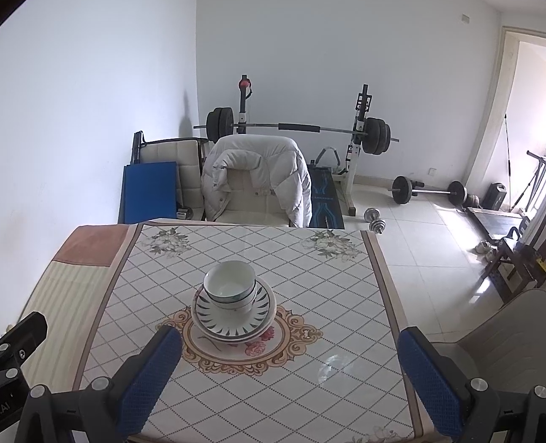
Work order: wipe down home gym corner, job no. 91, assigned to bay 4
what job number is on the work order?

The job number is 91.

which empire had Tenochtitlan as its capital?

Tenochtitlan was the capital of the Aztec Empire.

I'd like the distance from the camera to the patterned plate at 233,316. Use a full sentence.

From the viewpoint of this photo, the patterned plate at 233,316 is 58.2 centimeters away.

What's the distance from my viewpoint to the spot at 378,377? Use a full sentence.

The range from the camera to the spot at 378,377 is 47.1 centimeters.

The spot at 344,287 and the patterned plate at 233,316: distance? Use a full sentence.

The distance separating the spot at 344,287 and the patterned plate at 233,316 is roughly 31.2 centimeters.

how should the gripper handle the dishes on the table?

gently, keeping them level

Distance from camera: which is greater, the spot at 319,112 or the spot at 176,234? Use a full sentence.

Comparing how far the spot at 319,112 and the spot at 176,234 are from the camera, the farther is the spot at 319,112.

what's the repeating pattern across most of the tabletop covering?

a diamond grid of crossing lines

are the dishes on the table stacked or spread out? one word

Stacked

